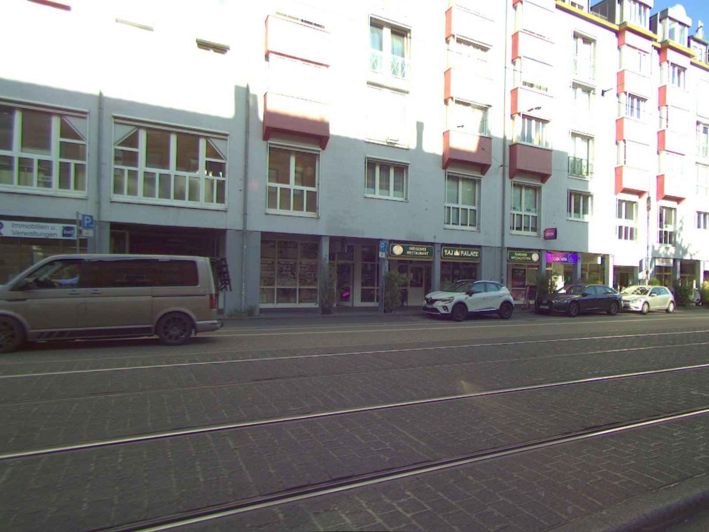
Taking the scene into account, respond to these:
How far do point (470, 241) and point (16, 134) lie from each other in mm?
17964

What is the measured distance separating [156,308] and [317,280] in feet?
29.0

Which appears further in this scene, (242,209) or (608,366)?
(242,209)

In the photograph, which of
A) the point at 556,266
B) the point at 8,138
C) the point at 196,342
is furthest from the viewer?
the point at 556,266

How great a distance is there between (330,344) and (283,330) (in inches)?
136

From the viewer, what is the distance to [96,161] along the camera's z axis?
14.0m

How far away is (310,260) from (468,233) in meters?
7.65

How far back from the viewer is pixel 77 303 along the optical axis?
28.3 feet

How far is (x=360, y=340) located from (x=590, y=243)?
2054 centimetres

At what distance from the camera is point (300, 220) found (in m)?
17.2

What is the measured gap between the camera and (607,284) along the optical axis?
25798 millimetres

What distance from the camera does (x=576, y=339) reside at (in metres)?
9.86

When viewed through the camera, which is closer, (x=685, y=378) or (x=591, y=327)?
(x=685, y=378)

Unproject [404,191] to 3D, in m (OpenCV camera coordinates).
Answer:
(2.23, -3.20, 19.53)

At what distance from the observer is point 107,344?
8.48 m

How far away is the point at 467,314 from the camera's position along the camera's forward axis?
1840 cm

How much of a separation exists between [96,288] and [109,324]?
28.7 inches

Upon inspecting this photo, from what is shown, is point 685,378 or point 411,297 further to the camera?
point 411,297

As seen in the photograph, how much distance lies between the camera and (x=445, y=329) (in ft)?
40.4

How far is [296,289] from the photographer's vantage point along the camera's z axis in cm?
2030

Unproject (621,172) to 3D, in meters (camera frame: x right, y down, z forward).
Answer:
(15.74, -5.28, 25.60)

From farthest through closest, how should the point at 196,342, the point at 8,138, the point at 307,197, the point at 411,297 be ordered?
the point at 411,297
the point at 307,197
the point at 8,138
the point at 196,342

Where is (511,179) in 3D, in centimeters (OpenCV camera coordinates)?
(802, -423, 2222)
